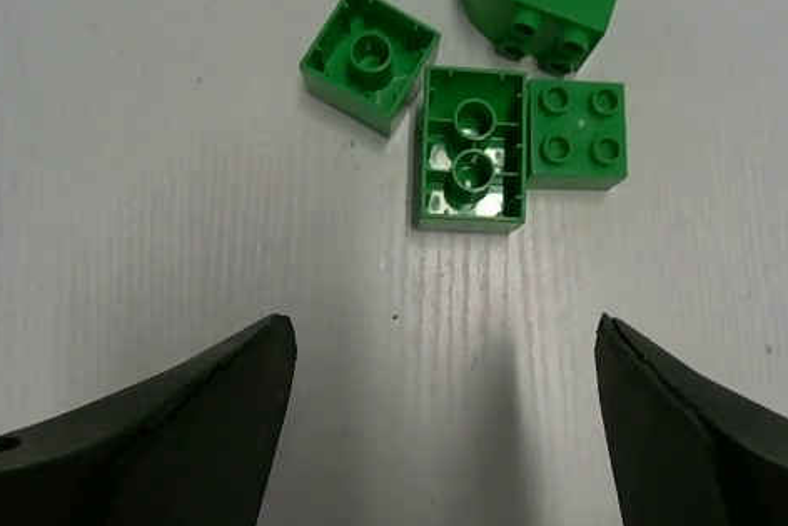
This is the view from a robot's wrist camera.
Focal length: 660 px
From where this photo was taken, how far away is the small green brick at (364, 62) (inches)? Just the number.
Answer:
8.2
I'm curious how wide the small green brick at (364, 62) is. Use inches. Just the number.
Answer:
1.3
